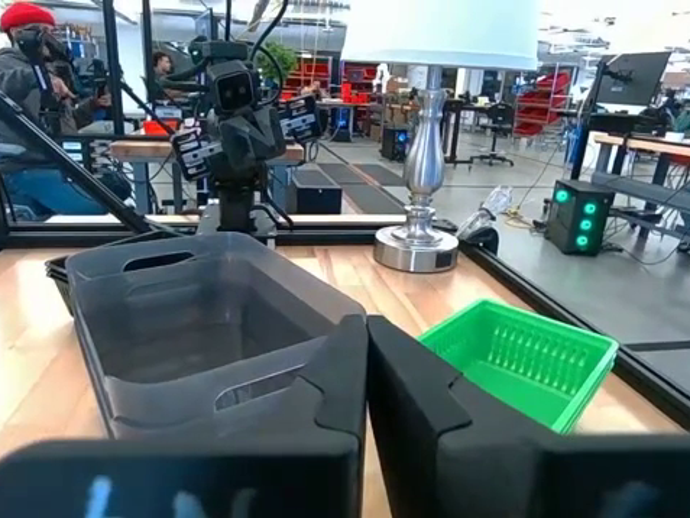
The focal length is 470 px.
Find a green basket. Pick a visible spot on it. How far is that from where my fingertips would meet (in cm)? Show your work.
Where the fingertips would meet: at (375, 342), depth ≈ 10.9 cm
Green basket: at (535, 361), depth ≈ 39.7 cm
Ahead = object depth - fingertip depth = 39.7 - 10.9 = 28.8 cm
Right of the fingertips ≈ 16.5 cm
Down from the fingertips ≈ 6.6 cm
Total distance = sqrt(ahead^2 + right^2 + down^2) = sqrt(28.8^2 + 16.5^2 + 6.6^2) = 33.8 cm
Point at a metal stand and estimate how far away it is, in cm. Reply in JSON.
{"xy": [412, 248], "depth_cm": 68.0}
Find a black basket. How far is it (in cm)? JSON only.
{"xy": [54, 262], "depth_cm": 49.2}
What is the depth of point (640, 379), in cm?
43.1
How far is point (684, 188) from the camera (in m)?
3.02
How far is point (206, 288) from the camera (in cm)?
39.1
